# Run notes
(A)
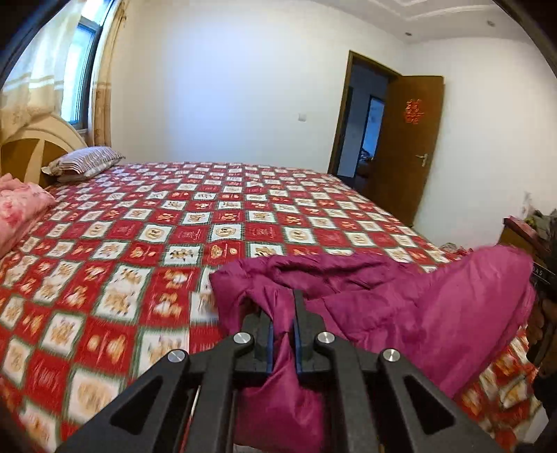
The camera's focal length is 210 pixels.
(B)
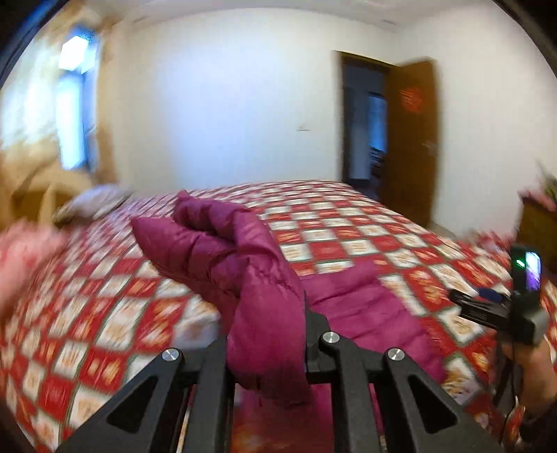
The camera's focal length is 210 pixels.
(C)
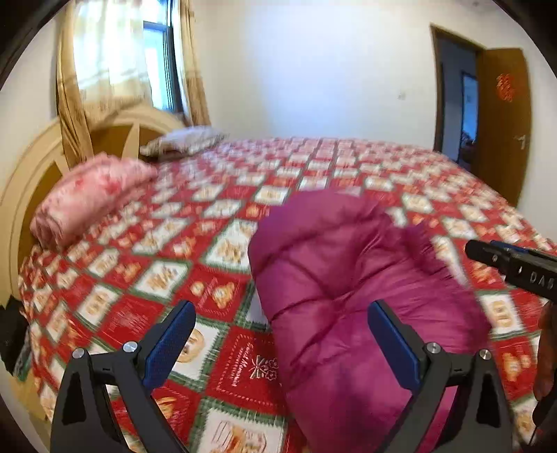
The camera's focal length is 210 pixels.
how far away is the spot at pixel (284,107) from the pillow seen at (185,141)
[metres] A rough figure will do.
1.3m
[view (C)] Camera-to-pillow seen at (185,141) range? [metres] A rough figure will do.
1.1m
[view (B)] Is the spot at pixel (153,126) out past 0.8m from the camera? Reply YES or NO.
YES
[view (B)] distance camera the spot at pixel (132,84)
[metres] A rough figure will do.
1.4m
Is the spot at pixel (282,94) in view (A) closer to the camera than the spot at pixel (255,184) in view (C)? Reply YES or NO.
NO
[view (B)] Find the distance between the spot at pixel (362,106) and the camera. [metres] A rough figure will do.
3.5m
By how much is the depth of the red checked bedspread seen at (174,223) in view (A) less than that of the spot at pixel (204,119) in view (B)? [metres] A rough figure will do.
1.3m
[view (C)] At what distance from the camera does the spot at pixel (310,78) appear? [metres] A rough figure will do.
1.7m
